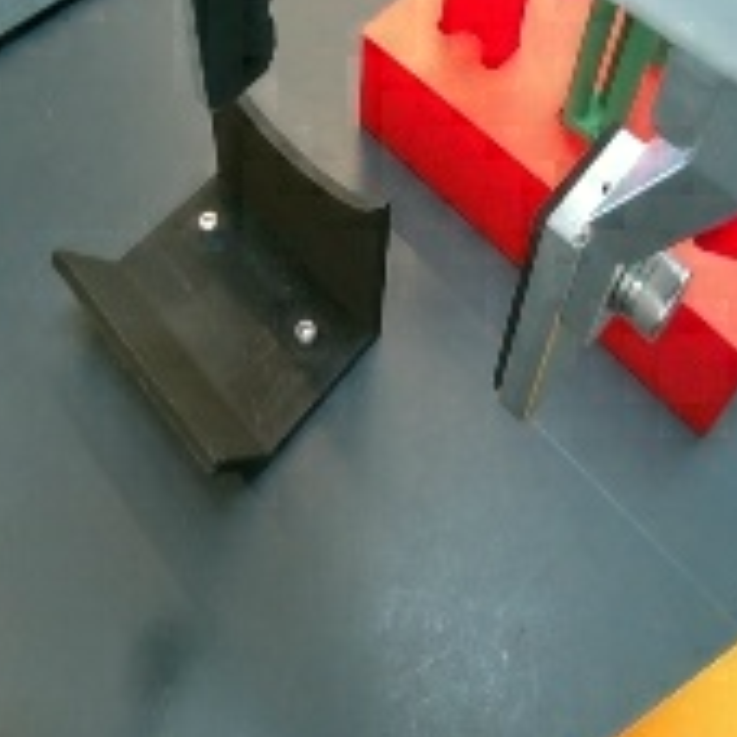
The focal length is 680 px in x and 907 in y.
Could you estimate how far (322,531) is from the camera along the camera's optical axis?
0.301 m

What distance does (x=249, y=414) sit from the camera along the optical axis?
316 millimetres

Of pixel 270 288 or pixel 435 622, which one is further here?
pixel 270 288

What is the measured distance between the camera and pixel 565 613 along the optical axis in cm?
29.2

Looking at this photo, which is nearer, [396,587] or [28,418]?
[396,587]

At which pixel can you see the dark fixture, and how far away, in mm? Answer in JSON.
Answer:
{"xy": [231, 322], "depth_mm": 335}

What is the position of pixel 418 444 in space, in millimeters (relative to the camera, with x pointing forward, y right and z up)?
(321, 23, -26)

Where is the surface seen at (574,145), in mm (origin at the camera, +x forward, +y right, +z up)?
(333, 101, 82)

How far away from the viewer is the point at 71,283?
0.999 feet

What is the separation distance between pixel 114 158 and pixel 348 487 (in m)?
0.207

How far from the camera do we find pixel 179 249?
352 mm

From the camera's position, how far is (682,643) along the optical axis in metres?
0.290

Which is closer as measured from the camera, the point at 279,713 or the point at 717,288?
the point at 279,713

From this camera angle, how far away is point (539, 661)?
0.284 meters

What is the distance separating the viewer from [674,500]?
31.6 centimetres

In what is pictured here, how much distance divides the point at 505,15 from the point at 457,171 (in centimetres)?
6.3

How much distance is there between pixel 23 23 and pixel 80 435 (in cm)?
24.2

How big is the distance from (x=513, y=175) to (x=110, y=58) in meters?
0.264
